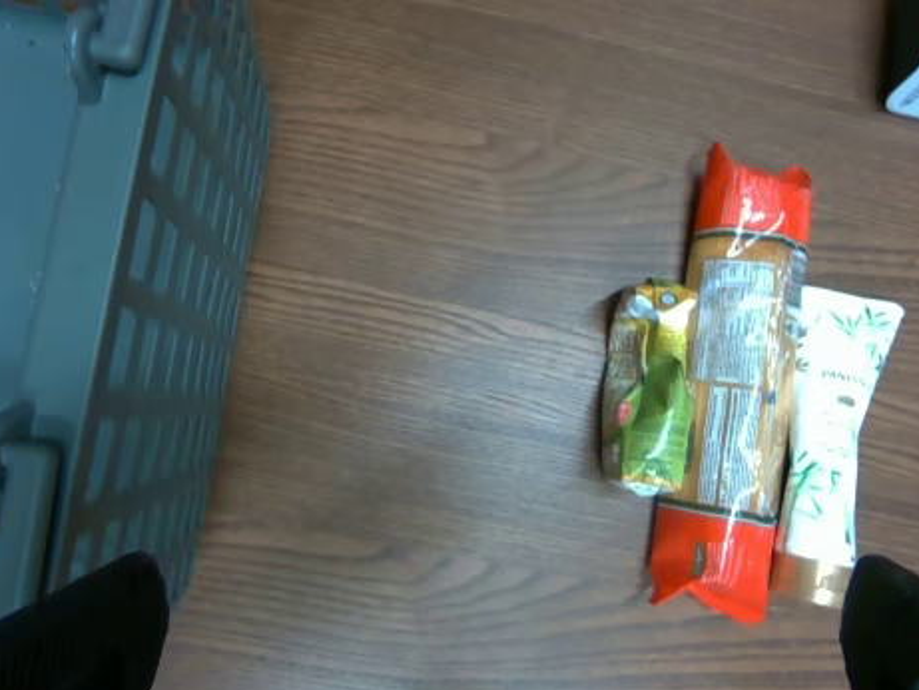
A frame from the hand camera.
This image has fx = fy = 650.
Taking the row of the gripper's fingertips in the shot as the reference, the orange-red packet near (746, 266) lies above it.
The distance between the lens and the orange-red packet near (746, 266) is 42 cm.
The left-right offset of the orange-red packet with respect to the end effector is 16 cm to the right.
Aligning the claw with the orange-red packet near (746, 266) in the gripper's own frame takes 16 cm to the right and 6 cm down.
